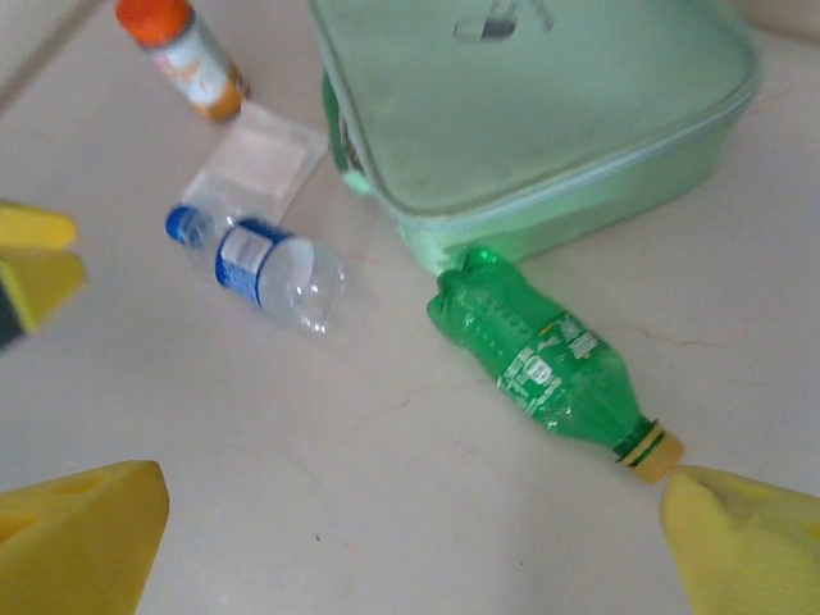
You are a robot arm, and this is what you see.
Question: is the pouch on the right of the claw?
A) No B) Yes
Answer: B

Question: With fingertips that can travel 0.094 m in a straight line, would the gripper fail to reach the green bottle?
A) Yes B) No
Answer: A

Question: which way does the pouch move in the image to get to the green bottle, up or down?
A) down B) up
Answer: A

